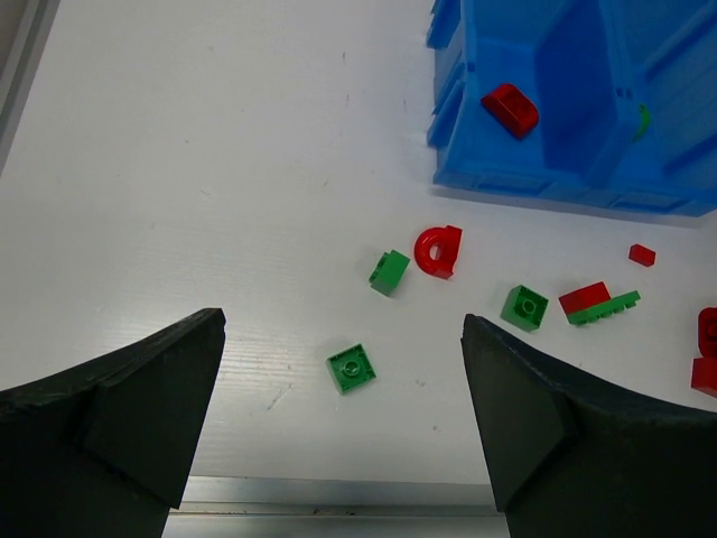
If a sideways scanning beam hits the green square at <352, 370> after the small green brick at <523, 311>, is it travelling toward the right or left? Left
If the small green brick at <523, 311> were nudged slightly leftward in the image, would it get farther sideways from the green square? No
